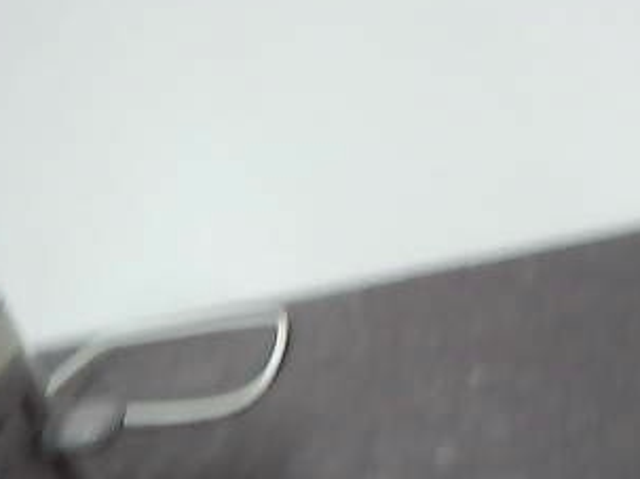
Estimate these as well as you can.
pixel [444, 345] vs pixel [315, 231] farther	pixel [315, 231]
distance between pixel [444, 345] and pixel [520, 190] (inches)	6.1
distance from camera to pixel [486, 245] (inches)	29.3
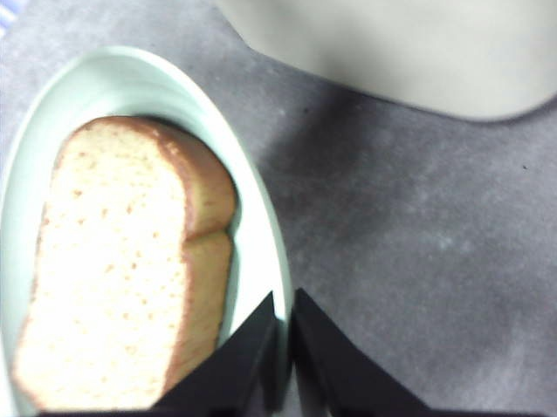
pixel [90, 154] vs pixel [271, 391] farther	pixel [90, 154]
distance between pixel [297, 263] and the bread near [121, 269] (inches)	5.0
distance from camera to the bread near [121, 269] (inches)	6.2
